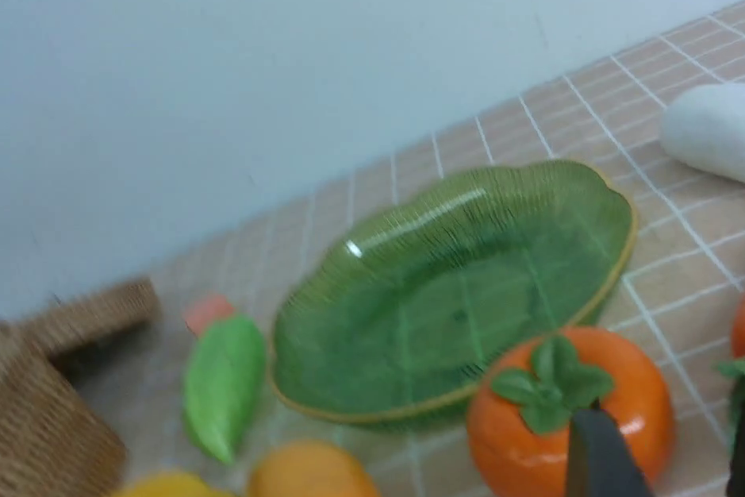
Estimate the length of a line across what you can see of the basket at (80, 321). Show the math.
Actual span: about 3.6 cm
Edges: (84, 296), (100, 338)
Span in pixels = sqrt((100 - 84)^2 + (338 - 296)^2) = 45 px
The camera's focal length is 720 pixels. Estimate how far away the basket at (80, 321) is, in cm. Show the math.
Depth = focal length * actual span / span in pixels = 720 * 3.6 / 45 = 57.6 cm
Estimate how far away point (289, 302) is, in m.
0.519
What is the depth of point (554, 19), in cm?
72.7
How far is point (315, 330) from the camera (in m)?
0.512
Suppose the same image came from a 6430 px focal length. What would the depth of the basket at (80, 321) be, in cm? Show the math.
Depth = focal length * actual span / span in pixels = 6430 * 3.6 / 45 = 514.4 cm
